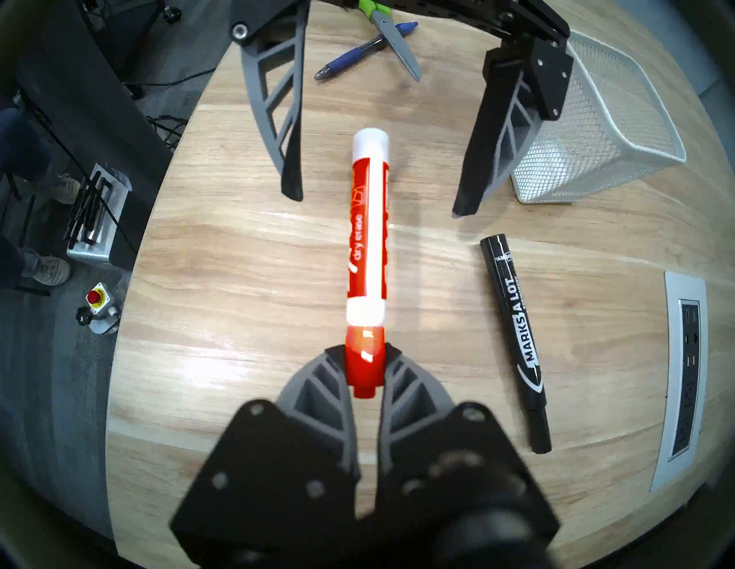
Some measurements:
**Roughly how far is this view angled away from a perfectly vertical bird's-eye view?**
12 degrees

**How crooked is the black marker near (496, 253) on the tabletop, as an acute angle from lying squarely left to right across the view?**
78 degrees

